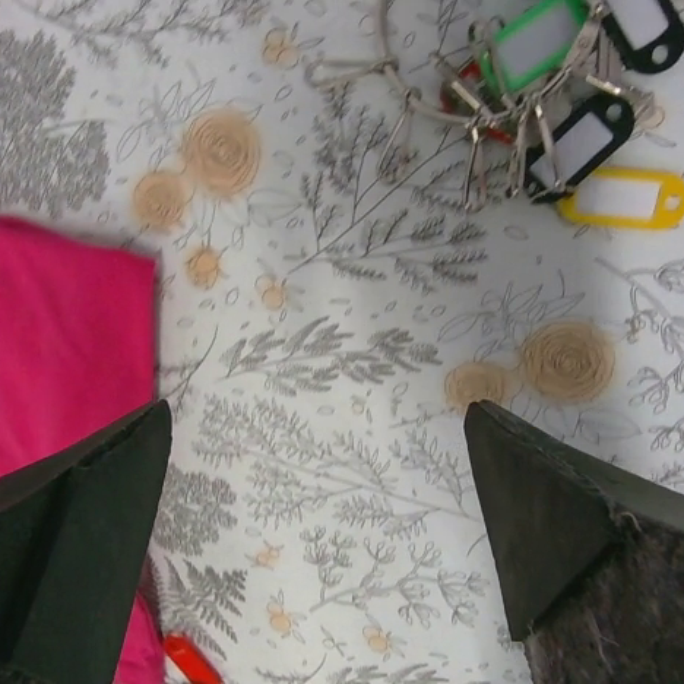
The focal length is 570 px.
- If the two vertical halves of the frame changed places, would the yellow tag at (620, 198) be found to the left of the centre line?
- Yes.
- Suppose the image were accidentally flipped top-to-bottom. On which side of centre would the magenta cloth at (3, 333) then be, right or left?
- Left.
- If the magenta cloth at (3, 333) were pushed directly toward the centre of the photo, which way would it move in the image, left or right?
- Right.
- Measuring distance in pixels from the image's bottom edge, which of the yellow tag at (620, 198) or the green tag at (532, 44) is farther?
- The green tag.
